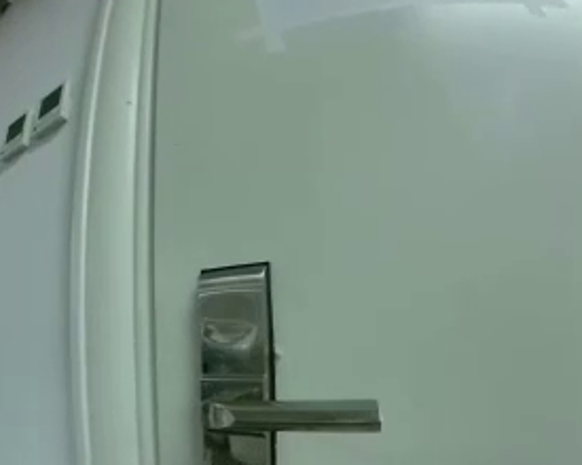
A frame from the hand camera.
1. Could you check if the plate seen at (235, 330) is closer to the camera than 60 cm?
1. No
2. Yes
2
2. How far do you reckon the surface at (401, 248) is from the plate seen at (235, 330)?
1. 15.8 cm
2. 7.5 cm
1
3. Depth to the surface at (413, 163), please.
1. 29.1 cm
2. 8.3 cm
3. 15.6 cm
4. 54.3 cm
1
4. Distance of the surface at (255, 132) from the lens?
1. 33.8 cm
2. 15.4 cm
1
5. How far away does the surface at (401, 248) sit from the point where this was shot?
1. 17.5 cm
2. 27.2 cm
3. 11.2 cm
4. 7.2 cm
2
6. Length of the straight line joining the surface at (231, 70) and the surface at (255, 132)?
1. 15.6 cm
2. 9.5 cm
2
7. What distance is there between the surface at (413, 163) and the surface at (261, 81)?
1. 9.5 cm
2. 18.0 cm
2
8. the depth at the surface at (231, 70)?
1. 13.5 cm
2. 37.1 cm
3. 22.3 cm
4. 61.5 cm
2
